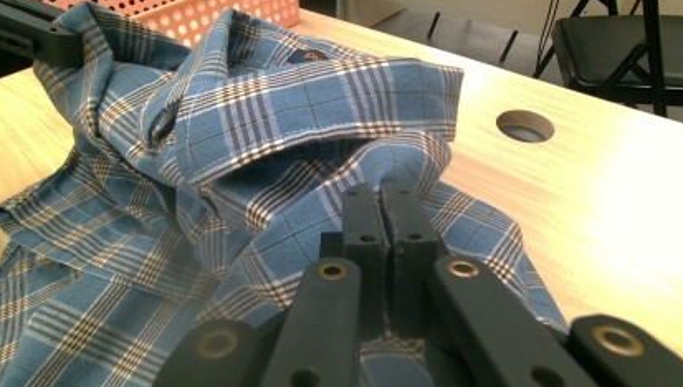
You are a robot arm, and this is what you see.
depth check: the surface at (45, 106) vs the surface at (599, 15), which is farther I'd go with the surface at (599, 15).
How far away does the surface at (296, 235) sit from the point where this was shot? Answer in mm. 109 mm from the camera.
The surface at (372, 164) closer than 80 mm to the lens? True or false? false
From where this photo was taken, how far away is the surface at (632, 220)? Answer in mm. The surface at (632, 220) sits about 247 mm away.
Is the surface at (131, 42) nearer to the point the photo was taken from than the surface at (642, 45)? True or false? true
Calculate the distance from the surface at (45, 106) to the surface at (599, 15). Answer in mm. That's roughly 1246 mm.
